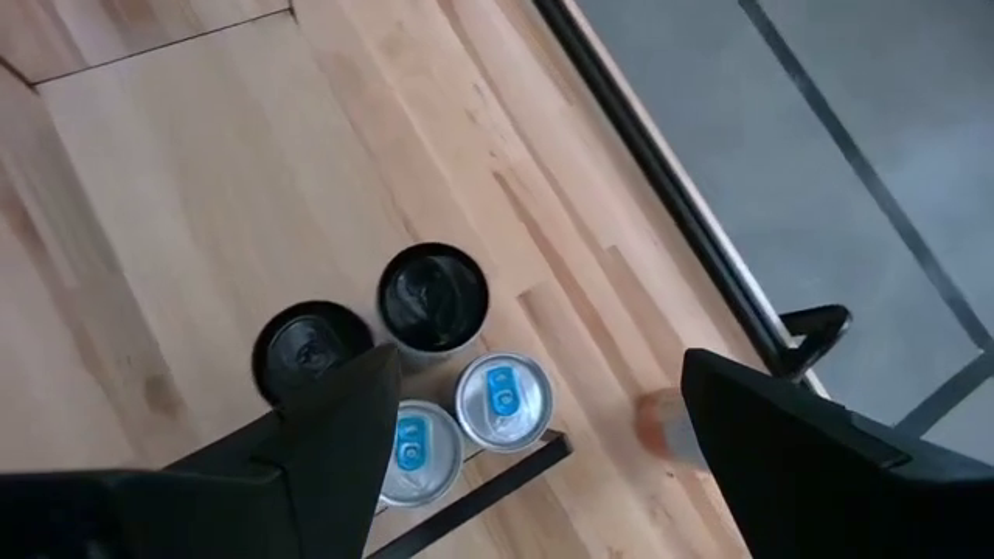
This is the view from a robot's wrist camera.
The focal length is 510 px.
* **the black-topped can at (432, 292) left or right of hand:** left
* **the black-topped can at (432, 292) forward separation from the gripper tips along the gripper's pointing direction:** 13.3 cm
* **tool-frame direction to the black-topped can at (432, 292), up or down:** down
